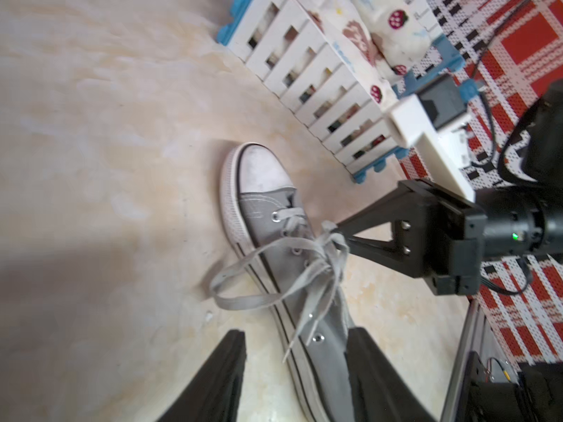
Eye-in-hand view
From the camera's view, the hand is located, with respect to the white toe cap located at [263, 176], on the right.
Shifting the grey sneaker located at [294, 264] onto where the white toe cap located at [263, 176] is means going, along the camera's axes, 1.1 in to the left, 2.7 in up and 0.7 in forward.
